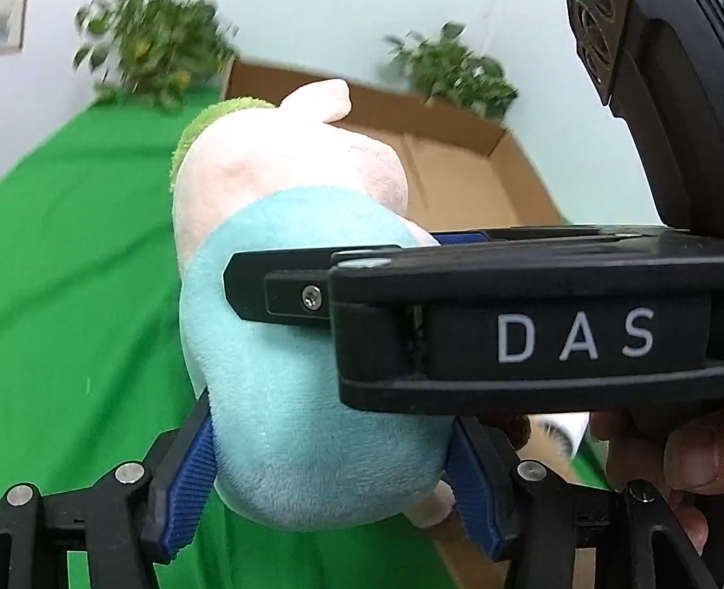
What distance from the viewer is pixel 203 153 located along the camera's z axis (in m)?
0.172

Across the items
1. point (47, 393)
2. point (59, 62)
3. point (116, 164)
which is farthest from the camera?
point (59, 62)

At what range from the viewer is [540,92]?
112.5cm

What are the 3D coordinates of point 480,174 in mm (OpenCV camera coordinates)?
(202, -200, 647)

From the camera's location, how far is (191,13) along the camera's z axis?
3.112 ft

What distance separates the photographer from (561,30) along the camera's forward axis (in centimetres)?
99.5

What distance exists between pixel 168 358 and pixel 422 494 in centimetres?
26.3

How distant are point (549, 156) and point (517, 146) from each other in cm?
57.9

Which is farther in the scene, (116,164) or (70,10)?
(70,10)

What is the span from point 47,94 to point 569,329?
1.703m

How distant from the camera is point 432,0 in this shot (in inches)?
48.46

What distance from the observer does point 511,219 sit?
0.602m

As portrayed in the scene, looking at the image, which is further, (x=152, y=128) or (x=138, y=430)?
(x=152, y=128)

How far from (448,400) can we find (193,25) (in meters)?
1.319

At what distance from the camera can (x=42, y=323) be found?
27.9 cm

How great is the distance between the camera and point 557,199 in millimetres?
1079

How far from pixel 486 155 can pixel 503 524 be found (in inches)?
28.58

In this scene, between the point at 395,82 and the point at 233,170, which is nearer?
the point at 233,170

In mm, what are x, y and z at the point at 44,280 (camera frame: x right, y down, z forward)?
(-318, -11, 318)

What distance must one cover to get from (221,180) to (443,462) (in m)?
0.137

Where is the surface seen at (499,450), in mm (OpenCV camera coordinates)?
(35, 39, 94)

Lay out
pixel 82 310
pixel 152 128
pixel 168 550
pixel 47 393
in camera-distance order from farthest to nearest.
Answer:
1. pixel 152 128
2. pixel 82 310
3. pixel 47 393
4. pixel 168 550

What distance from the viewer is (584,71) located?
3.080 feet
